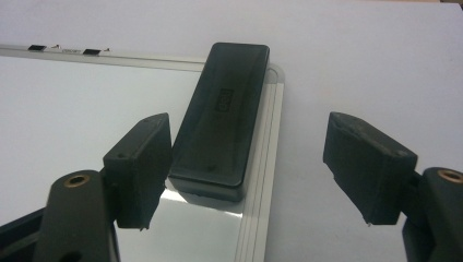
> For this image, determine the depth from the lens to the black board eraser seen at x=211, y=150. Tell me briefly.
Around 0.148 metres.
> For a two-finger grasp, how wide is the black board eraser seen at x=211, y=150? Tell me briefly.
Maybe 0.047 metres.
